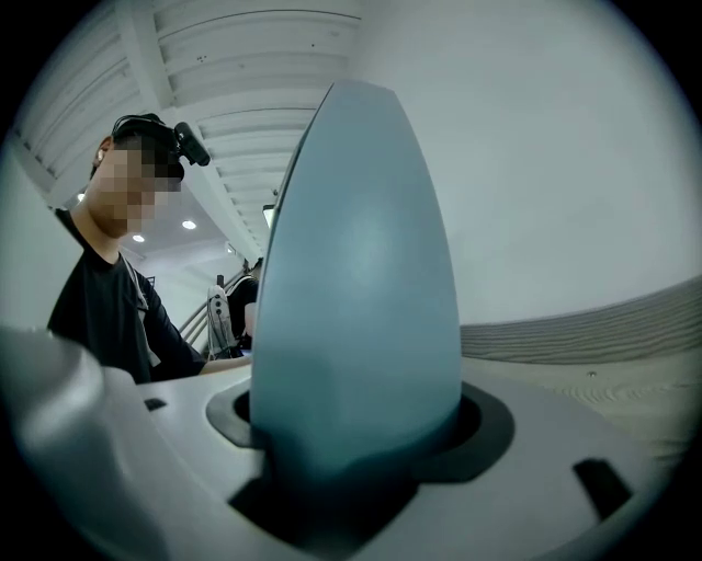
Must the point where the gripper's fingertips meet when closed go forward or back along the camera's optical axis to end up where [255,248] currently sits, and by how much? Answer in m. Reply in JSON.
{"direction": "forward", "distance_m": 2.627}

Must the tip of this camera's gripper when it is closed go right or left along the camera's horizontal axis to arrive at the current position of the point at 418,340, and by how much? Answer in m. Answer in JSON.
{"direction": "right", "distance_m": 0.035}

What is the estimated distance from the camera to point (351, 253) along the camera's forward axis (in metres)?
0.074

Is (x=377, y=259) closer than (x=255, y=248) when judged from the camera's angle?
Yes

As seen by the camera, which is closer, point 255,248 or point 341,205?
point 341,205

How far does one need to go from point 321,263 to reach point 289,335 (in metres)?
0.033

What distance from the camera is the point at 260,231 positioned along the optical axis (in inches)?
96.08

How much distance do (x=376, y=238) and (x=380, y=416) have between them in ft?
0.266

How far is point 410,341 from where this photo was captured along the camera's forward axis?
0.220ft

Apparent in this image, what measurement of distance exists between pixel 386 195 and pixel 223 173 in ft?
6.896

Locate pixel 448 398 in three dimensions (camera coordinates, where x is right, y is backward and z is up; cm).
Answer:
(4.4, -6.2, -5.6)

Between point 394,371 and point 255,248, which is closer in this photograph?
point 394,371

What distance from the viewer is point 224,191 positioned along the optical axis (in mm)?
1456

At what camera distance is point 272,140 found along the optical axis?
3.800ft

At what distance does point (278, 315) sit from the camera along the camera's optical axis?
0.209 ft

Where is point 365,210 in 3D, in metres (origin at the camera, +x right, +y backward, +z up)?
(0.006, -0.082, 0.036)

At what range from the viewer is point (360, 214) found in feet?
0.266

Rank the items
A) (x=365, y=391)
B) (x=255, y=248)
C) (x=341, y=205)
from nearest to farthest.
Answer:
1. (x=365, y=391)
2. (x=341, y=205)
3. (x=255, y=248)

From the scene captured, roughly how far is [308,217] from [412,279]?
0.059 metres

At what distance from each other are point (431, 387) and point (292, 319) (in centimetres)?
6.8

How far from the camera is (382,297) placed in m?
0.071

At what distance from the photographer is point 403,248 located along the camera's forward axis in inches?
3.11

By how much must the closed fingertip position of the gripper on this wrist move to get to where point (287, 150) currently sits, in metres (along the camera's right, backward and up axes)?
(-0.639, -1.190, 1.301)

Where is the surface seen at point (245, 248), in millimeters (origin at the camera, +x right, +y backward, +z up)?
(-1875, -2504, 539)

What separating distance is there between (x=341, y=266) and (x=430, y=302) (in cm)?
4.4

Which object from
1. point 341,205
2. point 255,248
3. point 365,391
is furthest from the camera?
point 255,248

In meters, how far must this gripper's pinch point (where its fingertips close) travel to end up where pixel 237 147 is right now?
1.941
